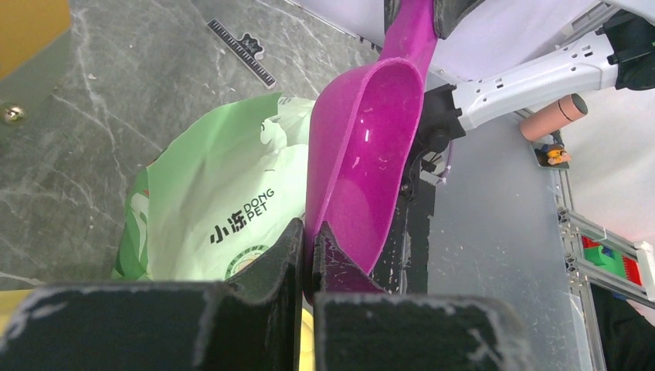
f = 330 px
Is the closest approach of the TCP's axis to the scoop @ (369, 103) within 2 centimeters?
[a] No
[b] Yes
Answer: [a]
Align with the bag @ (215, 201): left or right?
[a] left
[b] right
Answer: [a]
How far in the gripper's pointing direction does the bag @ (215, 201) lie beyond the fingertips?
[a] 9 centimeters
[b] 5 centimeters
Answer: [b]
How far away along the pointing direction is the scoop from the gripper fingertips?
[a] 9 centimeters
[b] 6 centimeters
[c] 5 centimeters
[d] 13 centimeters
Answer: [b]
